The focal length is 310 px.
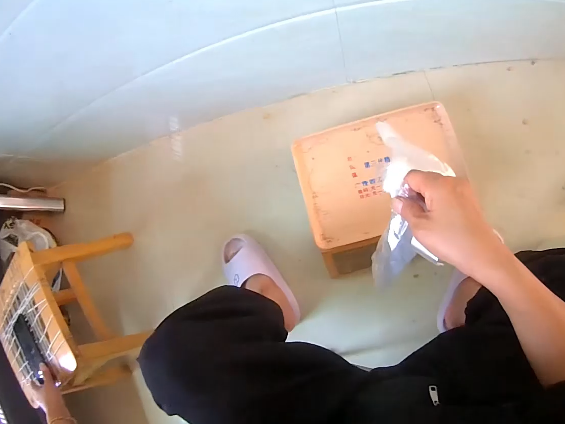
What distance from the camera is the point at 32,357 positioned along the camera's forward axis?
0.472 meters

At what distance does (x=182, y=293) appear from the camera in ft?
2.648

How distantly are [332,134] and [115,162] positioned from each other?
0.702 m

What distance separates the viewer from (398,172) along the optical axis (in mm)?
327

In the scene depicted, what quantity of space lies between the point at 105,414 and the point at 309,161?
1075mm

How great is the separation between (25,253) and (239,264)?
49.7cm

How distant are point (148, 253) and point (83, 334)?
451 millimetres

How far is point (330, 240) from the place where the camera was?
0.600 metres

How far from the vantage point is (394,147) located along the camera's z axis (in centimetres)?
34.8

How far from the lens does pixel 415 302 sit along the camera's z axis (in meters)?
0.674

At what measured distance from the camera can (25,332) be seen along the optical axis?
477 mm

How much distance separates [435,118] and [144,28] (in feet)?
2.068

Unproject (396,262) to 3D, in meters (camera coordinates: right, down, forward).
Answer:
(0.133, 0.059, 0.346)

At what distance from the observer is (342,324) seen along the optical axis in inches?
26.83

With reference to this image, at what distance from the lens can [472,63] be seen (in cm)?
64.7

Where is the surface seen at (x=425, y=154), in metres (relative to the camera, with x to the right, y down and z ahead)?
(0.179, -0.073, 0.361)

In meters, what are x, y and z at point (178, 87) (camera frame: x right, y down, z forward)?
(-0.231, -0.276, 0.630)

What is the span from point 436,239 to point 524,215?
0.550m
